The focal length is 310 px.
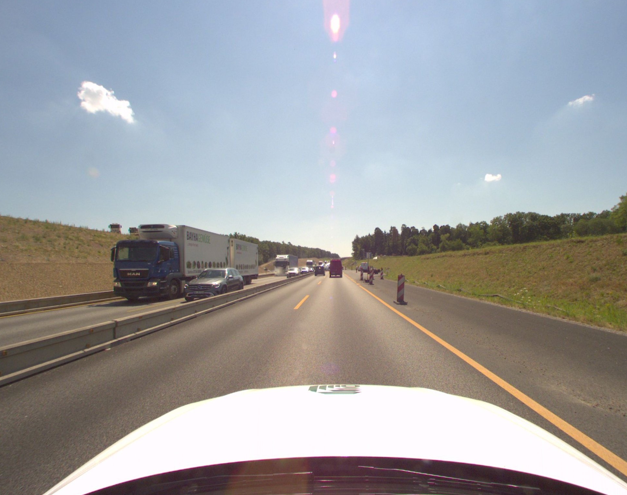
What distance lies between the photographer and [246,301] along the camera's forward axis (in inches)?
596

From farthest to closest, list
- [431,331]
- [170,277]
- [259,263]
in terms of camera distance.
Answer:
[259,263], [170,277], [431,331]

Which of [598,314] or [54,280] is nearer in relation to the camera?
[598,314]

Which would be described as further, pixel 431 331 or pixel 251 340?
pixel 431 331

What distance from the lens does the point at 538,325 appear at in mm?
7719

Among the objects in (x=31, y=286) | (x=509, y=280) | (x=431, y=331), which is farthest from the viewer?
(x=31, y=286)

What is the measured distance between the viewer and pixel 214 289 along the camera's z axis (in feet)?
51.1

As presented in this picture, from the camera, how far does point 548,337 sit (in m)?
6.38

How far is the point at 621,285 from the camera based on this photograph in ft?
37.1

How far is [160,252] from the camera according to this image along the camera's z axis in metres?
18.2

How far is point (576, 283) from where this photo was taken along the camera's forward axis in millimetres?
13366

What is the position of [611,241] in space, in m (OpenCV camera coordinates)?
(14.57, -0.29, 14.57)

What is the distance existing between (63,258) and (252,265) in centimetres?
3622

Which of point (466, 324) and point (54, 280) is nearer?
point (466, 324)

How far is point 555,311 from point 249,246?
24967mm

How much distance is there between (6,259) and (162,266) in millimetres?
39272

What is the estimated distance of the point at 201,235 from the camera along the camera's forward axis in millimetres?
20033

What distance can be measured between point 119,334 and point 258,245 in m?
27.5

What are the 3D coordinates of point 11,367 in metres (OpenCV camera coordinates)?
(-4.22, 1.67, 4.57)

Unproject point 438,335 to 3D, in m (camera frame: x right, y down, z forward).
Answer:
(2.80, 1.95, 6.77)

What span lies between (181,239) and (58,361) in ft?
43.4

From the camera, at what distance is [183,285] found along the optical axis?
17.8 metres

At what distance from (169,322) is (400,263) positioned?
60405mm
